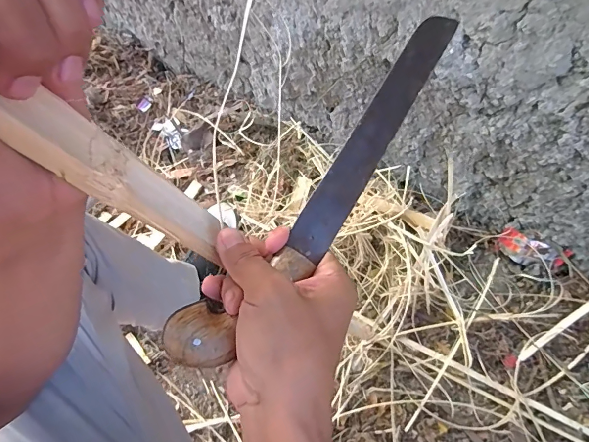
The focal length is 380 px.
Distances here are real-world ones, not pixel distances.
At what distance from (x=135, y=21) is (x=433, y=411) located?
1.19 m

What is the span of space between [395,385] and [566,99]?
540mm

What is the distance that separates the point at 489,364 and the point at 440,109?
18.58 inches

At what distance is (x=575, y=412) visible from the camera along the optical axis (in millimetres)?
644

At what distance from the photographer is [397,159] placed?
81.3cm

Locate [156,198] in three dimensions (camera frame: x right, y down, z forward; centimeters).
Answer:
(-7.6, -1.2, 21.5)

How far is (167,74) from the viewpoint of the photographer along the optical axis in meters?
1.12

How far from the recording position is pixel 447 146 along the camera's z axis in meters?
0.71

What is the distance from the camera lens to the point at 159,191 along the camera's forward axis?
21.9cm

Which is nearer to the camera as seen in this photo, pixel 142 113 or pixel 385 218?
pixel 385 218

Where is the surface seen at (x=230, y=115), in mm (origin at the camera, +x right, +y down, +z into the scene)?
(-158, -263, 959)

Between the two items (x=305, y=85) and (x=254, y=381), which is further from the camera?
(x=305, y=85)

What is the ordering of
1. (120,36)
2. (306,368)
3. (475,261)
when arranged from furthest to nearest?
(120,36) → (475,261) → (306,368)

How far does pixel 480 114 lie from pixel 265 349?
59.2 cm

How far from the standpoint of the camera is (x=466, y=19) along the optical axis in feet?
1.74

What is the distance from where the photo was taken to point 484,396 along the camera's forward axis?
0.68 metres

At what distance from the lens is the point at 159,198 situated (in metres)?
0.22

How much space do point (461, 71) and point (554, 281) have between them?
1.419 feet

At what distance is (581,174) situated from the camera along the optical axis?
57.2 cm

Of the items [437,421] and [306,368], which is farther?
[437,421]

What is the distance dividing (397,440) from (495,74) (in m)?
0.62

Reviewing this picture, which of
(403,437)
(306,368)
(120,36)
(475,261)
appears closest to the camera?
(306,368)

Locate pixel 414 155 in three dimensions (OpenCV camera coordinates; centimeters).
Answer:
(24.8, -13.4, 77.7)
